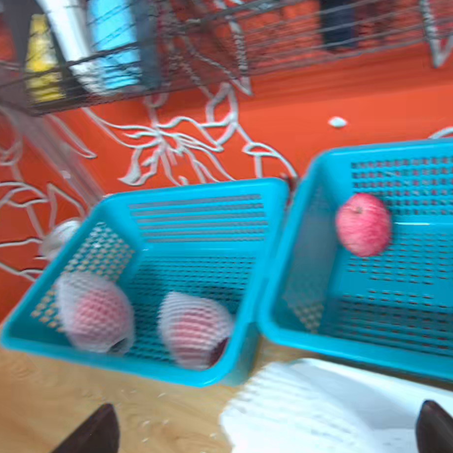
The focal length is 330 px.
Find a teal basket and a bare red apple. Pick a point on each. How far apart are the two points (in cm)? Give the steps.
Teal basket: at (393, 309), depth ≈ 38.6 cm
Bare red apple: at (363, 219), depth ≈ 41.1 cm
Offset across the image ≈ 10.3 cm
Depth offset = 41.1 − 38.6 = 2.5 cm
Distance = √(offset across the image² + depth offset²) = √(10.3² + 2.5²) = 10.6 cm
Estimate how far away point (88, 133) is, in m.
0.670
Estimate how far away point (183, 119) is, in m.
0.547
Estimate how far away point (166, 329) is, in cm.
40.3
